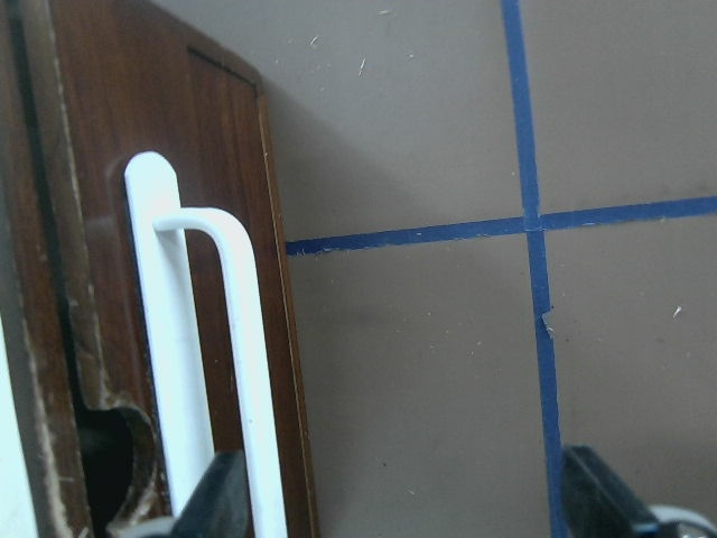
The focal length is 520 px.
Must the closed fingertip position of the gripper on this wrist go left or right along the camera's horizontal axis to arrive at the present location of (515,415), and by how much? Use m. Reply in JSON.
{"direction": "right", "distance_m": 0.083}

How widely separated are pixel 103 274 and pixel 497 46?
249mm

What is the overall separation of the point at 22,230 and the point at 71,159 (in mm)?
25

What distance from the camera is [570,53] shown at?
29.3 cm

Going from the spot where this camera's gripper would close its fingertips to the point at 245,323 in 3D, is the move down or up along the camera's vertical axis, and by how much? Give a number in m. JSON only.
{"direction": "up", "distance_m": 0.040}

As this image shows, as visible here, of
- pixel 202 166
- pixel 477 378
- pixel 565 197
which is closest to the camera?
pixel 202 166

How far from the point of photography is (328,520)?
14.19 inches

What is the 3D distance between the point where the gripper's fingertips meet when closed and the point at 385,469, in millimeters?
202

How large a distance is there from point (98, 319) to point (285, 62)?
9.07 inches

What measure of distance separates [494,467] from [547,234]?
5.94 inches

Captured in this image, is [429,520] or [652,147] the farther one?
[429,520]

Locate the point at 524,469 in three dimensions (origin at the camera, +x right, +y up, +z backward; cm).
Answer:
(10.0, -12.8, -32.5)

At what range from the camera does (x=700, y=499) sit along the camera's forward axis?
30.2cm

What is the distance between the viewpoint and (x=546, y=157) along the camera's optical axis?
11.91 inches

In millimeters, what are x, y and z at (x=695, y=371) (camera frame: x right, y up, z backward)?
(189, -61, -296)

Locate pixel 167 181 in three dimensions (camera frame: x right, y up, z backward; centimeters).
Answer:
(-7.4, 3.2, -19.3)

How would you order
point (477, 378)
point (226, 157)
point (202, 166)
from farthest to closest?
point (477, 378) → point (226, 157) → point (202, 166)

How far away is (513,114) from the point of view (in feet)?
0.998

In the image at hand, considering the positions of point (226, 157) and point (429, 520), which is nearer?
point (226, 157)

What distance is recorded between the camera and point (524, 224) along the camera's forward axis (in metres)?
0.310

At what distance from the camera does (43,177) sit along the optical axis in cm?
15.4

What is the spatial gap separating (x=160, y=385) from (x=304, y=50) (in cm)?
23.4

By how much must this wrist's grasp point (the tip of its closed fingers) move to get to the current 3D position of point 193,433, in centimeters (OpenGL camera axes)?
(-7.4, -0.2, -3.2)

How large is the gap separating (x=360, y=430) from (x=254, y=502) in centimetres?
16.9

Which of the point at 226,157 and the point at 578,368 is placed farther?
the point at 578,368

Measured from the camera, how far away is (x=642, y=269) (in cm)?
29.7

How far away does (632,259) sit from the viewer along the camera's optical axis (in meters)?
0.298
